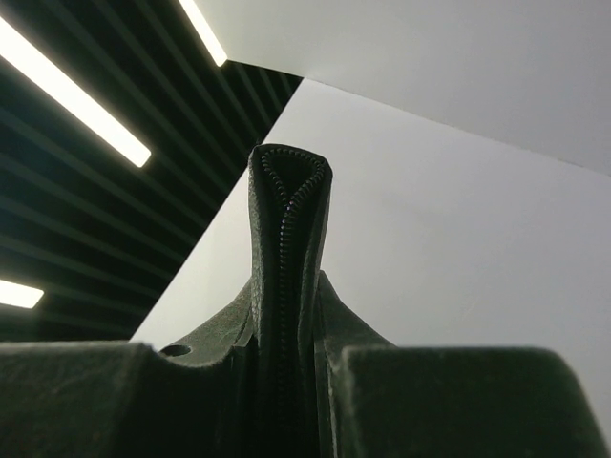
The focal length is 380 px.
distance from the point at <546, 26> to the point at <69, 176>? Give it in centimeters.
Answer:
197.0cm
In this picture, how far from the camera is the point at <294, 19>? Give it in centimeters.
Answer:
80.5cm
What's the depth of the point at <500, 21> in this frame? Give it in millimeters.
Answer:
566mm
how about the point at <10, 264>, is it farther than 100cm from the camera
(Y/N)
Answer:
Y
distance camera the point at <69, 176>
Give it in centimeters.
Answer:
180.5cm
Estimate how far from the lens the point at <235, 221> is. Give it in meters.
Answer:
0.912m
